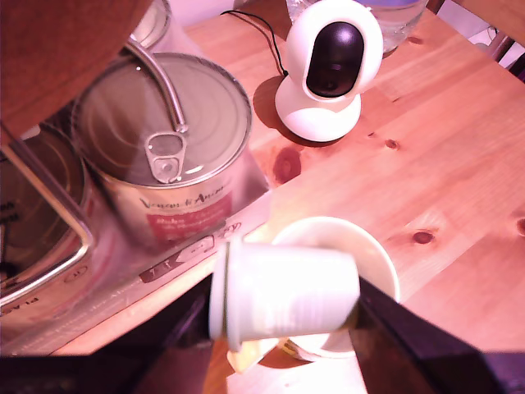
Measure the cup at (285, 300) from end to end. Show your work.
Real size ≈ 3.9 cm
Opposite edges: (211, 292), (352, 308)
Size in pixels = sqrt((352 - 211)^2 + (308 - 292)^2) = 142 px
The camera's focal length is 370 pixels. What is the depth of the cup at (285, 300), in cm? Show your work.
Distance = focal length * real size / size in pixels = 370 * 3.9 / 142 = 10.2 cm
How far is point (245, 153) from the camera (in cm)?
22.4
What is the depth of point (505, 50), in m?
0.878
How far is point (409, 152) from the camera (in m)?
0.362
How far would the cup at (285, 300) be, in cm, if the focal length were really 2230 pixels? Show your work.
Distance = focal length * real size / size in pixels = 2230 * 3.9 / 142 = 61.2 cm
